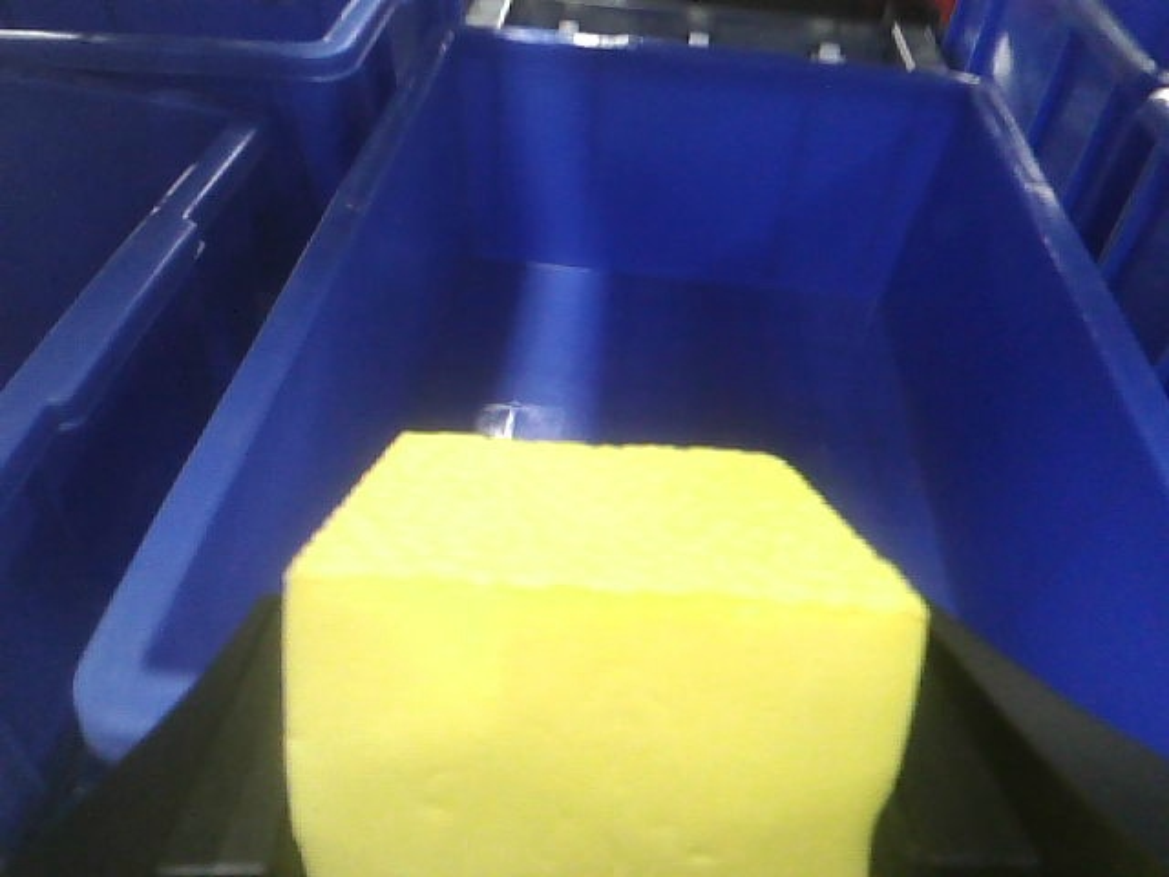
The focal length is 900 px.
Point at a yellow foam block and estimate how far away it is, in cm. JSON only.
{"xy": [574, 658], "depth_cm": 7.7}
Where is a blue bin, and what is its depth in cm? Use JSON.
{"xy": [663, 242], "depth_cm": 64.1}
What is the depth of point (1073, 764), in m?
0.071
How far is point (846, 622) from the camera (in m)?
0.079
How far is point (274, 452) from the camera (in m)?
0.322
